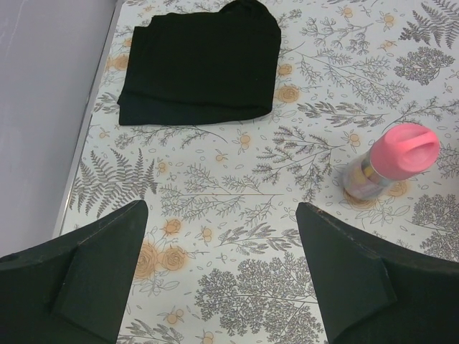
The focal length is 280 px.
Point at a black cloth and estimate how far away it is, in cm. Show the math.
Position in the image: (201, 68)
Edge pixels: (128, 65), (277, 60)
Size in the image = √((277 − 128)² + (65 − 60)²) = 149 px
Physical size ≈ 21.8 cm
Distance = focal length × physical size / size in the image = 280 × 21.8 / 149 = 41.0 cm
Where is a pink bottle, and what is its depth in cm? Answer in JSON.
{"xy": [407, 150], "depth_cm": 21.3}
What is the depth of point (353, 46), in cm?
39.3
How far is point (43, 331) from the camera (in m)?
0.07
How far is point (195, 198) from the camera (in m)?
0.36
